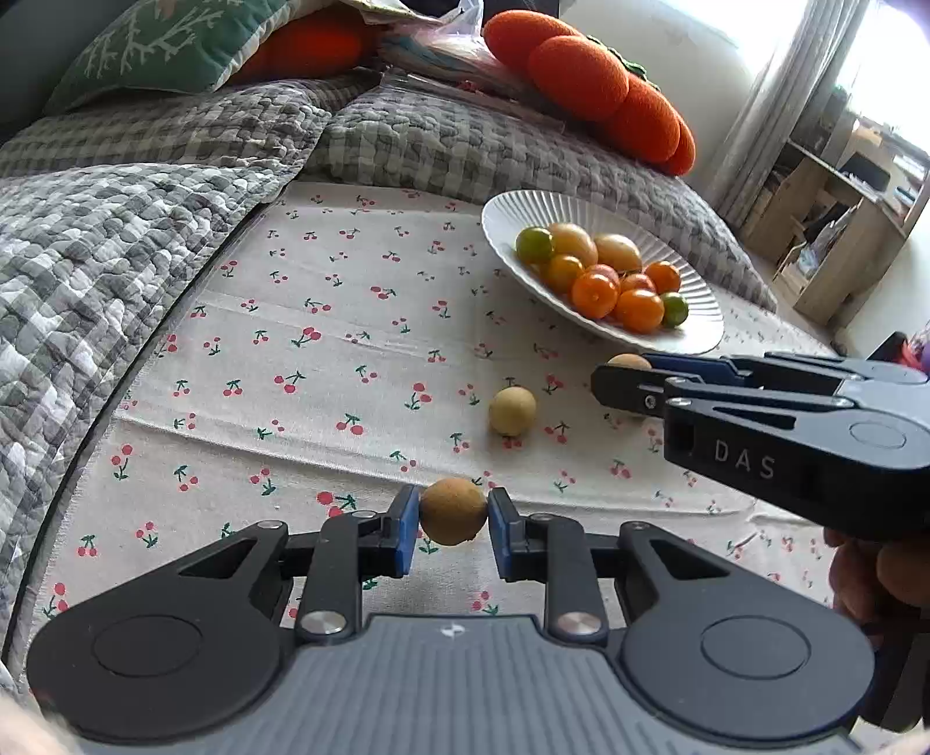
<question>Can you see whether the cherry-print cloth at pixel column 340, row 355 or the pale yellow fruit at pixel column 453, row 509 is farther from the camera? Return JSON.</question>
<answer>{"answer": "cherry-print cloth"}</answer>
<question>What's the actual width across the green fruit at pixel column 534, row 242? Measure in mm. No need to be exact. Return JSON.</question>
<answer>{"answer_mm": 26}</answer>
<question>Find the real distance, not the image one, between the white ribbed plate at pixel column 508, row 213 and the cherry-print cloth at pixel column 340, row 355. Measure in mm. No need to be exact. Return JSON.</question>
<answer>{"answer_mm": 188}</answer>
